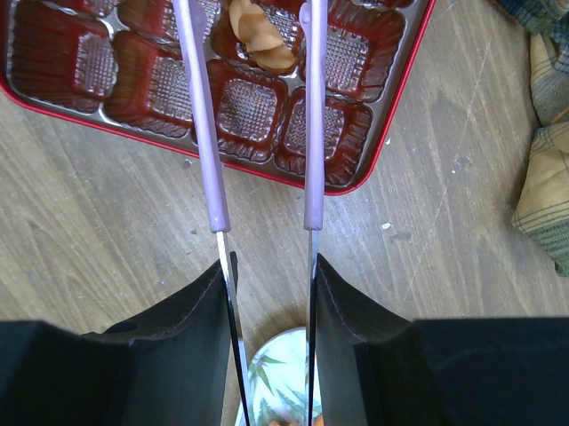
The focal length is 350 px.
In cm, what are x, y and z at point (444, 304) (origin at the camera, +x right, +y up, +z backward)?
(11.9, -6.8, -26.2)

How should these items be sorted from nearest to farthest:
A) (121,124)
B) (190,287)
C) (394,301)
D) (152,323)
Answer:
(152,323)
(190,287)
(121,124)
(394,301)

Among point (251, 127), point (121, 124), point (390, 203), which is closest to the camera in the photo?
point (121, 124)

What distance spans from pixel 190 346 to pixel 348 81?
18.0 cm

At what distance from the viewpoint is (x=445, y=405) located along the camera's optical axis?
30 mm

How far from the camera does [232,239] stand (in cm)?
24.1

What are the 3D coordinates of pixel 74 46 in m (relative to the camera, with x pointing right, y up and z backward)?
(-0.120, 0.095, -0.195)

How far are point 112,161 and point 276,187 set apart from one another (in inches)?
4.22

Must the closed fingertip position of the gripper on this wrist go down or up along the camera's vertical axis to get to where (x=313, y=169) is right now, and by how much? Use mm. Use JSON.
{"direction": "up", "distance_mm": 34}

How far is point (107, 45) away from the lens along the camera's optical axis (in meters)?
0.20

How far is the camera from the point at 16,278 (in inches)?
9.61

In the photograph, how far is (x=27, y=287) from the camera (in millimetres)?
246

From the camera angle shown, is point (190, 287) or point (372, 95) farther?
point (372, 95)

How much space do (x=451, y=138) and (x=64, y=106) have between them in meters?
0.22

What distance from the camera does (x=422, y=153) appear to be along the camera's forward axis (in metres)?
0.23

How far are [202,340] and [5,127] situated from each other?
219 millimetres

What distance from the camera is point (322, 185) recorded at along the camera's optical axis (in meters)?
0.11

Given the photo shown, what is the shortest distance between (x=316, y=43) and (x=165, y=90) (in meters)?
0.13

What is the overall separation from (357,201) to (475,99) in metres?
0.10

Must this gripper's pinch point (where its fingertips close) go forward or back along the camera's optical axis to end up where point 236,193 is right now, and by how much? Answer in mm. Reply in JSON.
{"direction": "forward", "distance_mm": 83}

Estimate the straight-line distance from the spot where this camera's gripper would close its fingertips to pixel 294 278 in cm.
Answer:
10.6

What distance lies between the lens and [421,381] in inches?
1.36

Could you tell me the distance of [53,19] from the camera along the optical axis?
0.17 m

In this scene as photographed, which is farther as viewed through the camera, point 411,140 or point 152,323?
point 411,140

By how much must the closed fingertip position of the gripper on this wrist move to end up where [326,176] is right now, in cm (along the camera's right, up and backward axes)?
(2.8, 4.1, -4.3)

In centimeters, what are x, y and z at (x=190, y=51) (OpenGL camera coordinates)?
(-3.1, 5.3, -11.2)

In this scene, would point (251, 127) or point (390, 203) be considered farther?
point (390, 203)
